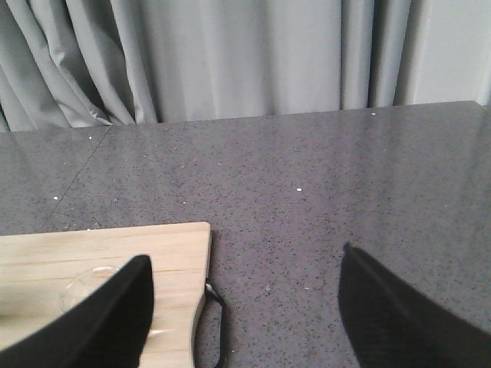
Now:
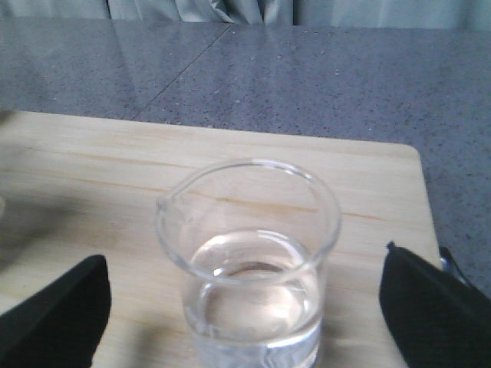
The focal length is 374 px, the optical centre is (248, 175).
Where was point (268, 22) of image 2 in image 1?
[138, 122]
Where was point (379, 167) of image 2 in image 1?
[187, 239]
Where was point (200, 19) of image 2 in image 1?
[86, 124]
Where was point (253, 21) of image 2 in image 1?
[127, 122]
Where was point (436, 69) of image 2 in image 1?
[244, 154]
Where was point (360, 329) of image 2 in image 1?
[161, 325]
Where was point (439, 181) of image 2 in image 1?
[225, 237]
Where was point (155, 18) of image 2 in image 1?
[48, 127]
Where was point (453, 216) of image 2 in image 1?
[226, 258]
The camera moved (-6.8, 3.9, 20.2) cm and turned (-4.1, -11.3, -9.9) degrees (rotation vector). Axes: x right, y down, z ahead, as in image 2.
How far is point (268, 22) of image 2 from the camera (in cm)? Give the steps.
Match in image 1: (138, 122)
Lens distortion: small
Without the rotation = (138, 122) rotated by (4.1, 11.3, 9.9) degrees = (226, 85)
Shift in y = 85 - 22 = 63 px
Pixels from centre = 85 - 175 = -90 px
Depth = (focal length * move down - pixels from centre * move ahead) / shift = (374 * 3.9 - (-90) * 20.2) / 63 = (1458.6 - (-1818)) / 63 = 3276.6 / 63 = 52.0 cm
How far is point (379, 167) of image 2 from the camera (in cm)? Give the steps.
Match in image 1: (187, 239)
Lens distortion: small
Without the rotation = (187, 239) rotated by (4.1, 11.3, 9.9) degrees = (254, 206)
Shift in x = 254 - 379 = -125 px
Pixels from centre = 254 - 248 = 6 px
Depth = (focal length * move right - pixels from centre * move ahead) / shift = (374 * (-6.8) - 6 * 20.2) / (-125) = (-2543.2 - 121.2) / (-125) = -2664.4 / (-125) = 21.3 cm
